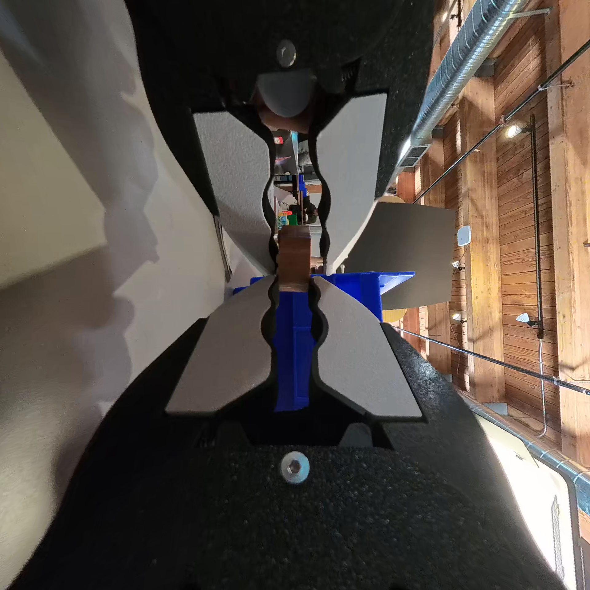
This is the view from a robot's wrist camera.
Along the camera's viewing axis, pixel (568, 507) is 16.7in out.
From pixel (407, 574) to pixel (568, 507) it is 26.6in.
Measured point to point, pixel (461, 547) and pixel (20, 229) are 5.6in apart.
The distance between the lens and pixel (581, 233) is 80.3in.
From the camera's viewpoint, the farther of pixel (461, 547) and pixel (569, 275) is pixel (569, 275).
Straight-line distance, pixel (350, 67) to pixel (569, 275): 118.5in.
